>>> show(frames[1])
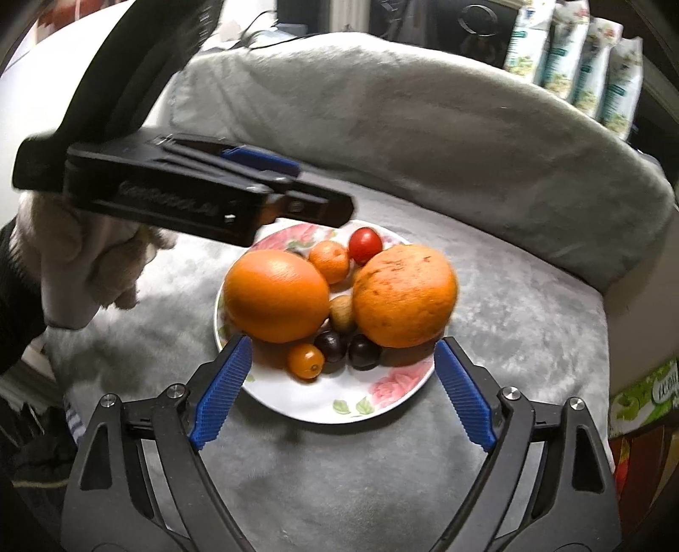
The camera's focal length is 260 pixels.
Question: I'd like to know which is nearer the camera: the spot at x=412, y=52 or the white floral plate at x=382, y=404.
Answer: the white floral plate at x=382, y=404

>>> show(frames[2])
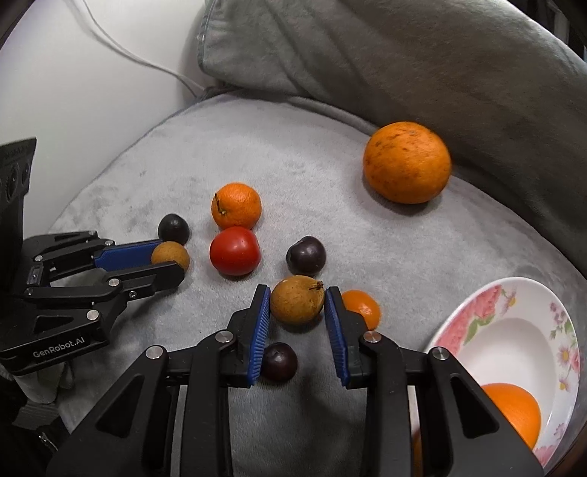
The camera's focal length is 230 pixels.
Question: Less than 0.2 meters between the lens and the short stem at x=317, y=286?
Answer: yep

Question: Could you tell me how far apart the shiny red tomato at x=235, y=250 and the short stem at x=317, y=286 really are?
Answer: 0.053 meters

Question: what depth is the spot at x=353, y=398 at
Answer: 0.102 meters

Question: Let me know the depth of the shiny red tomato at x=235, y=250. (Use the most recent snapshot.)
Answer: 0.136 meters

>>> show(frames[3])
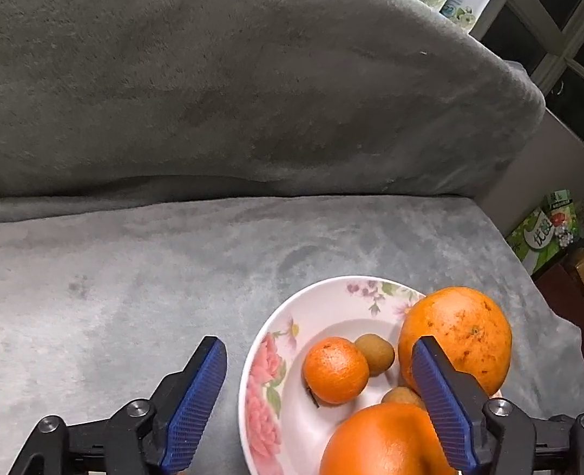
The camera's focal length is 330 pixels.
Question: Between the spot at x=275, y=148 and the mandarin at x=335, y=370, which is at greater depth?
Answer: the spot at x=275, y=148

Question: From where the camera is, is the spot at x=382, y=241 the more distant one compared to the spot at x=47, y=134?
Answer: yep

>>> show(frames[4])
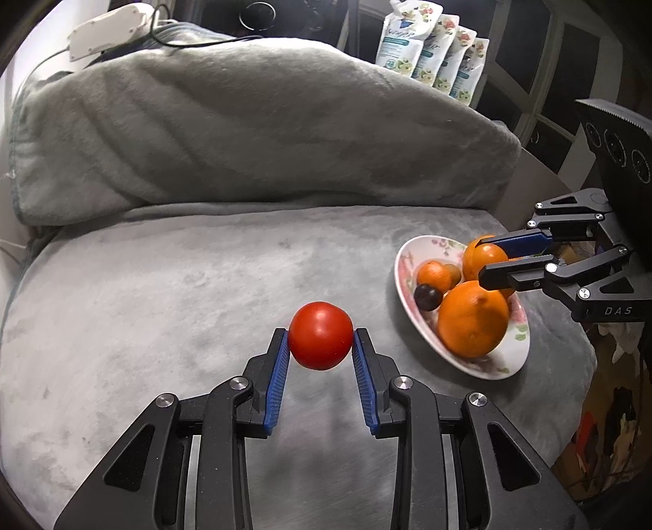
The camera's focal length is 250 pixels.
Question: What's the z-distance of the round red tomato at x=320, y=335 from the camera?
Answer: 0.105 meters

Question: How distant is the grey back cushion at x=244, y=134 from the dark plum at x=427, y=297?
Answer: 0.230 meters

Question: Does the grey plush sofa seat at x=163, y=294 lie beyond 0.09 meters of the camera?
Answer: yep

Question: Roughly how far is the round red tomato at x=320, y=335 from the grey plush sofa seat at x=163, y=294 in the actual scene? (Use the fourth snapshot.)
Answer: 0.155 meters

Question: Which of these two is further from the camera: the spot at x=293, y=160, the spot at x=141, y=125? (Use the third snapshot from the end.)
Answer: the spot at x=141, y=125

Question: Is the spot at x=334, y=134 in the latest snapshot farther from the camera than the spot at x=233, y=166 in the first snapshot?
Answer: yep

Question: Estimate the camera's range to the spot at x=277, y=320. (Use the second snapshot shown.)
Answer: 0.125 meters

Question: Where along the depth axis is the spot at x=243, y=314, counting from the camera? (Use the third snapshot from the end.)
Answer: 0.099 meters

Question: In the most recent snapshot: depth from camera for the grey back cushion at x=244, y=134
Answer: 0.212 meters

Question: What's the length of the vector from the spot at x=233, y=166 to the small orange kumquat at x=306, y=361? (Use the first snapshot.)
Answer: 0.127 meters

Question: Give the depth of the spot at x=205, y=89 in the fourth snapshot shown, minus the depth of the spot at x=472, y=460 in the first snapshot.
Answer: 0.035 meters

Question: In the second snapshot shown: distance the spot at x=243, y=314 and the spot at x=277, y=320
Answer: 0.031 meters

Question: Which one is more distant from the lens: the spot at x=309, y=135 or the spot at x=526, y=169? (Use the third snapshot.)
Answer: the spot at x=526, y=169

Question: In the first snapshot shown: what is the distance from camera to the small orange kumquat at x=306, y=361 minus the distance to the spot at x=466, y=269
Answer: -0.088 meters

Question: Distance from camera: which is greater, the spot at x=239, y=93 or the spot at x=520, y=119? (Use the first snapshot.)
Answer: the spot at x=239, y=93

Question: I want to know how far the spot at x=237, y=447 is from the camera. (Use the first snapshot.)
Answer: 0.137 meters

